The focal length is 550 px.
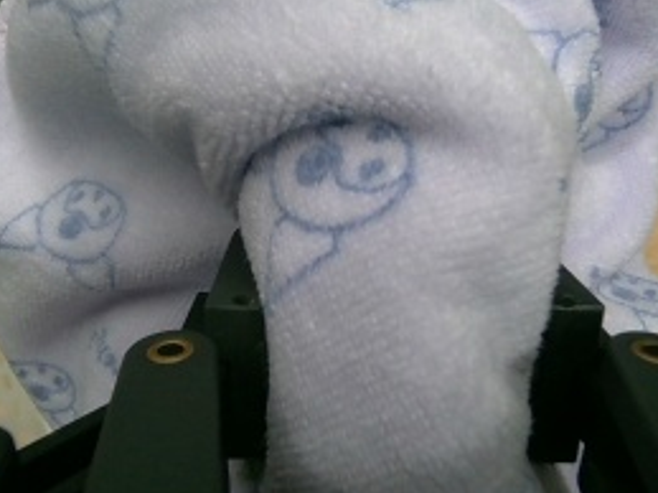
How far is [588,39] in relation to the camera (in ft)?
0.254

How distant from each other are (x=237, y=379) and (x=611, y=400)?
5.0cm

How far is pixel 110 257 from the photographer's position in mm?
101

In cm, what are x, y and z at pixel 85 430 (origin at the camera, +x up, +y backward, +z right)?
(-2.4, -7.0, -3.2)

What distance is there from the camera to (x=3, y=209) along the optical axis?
101 mm

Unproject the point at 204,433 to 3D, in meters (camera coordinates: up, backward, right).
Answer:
(-0.020, -0.059, -0.013)

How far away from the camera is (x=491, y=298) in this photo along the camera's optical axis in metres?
0.067

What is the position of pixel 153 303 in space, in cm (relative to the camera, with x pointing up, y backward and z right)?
(-1.2, -11.1, -3.5)

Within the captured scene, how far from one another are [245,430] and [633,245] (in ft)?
0.307

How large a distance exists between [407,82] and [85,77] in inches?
2.15

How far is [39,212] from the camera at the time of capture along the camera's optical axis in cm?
10.1

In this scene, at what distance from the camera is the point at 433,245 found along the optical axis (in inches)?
2.56

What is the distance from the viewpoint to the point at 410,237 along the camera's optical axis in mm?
65

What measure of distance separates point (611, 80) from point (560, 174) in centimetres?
4.2

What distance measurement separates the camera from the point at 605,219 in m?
0.118

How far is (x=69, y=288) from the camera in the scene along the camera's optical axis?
0.103m

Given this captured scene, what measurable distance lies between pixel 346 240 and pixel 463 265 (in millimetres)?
14
